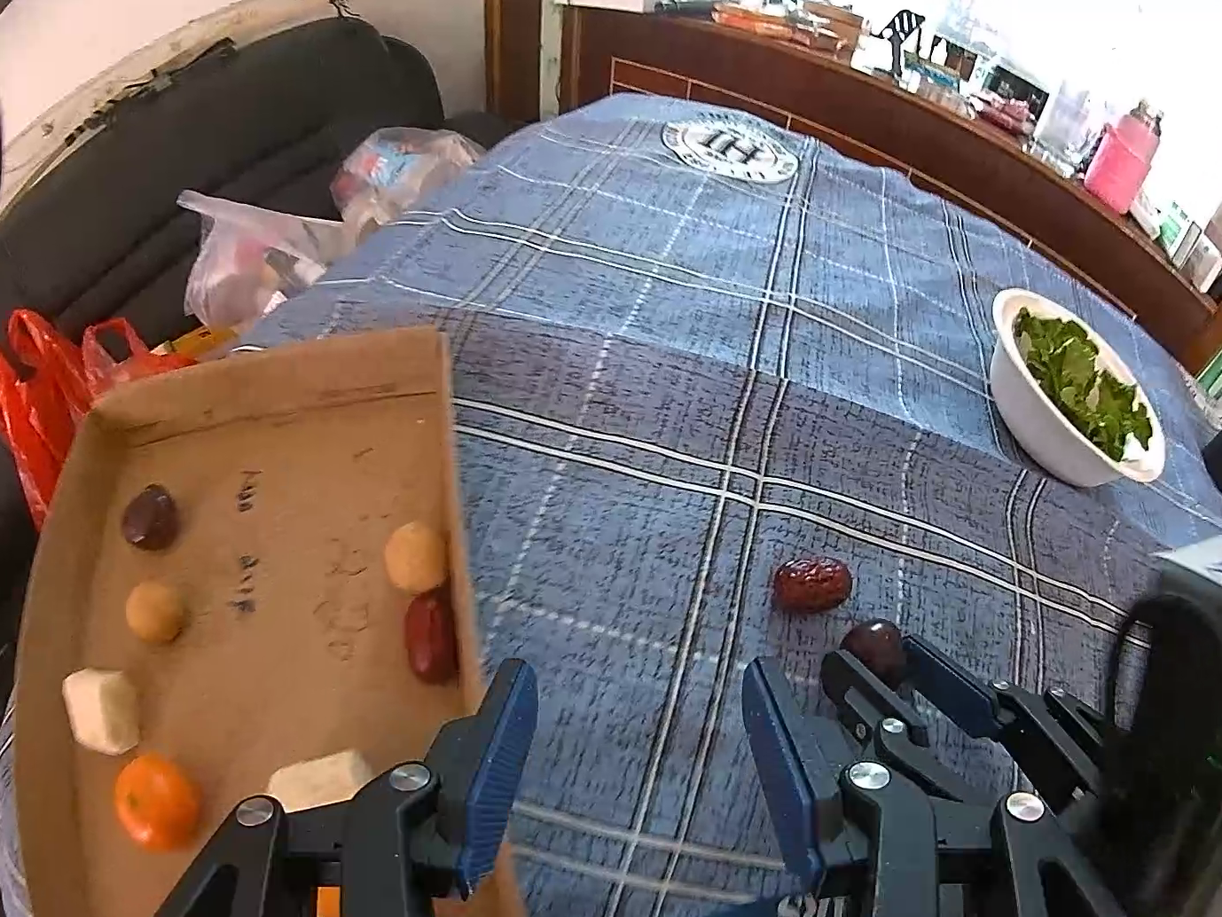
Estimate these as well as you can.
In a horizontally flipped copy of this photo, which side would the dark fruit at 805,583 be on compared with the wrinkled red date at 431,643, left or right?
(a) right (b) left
(b) left
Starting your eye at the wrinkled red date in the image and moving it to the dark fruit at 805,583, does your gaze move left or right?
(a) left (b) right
(b) right
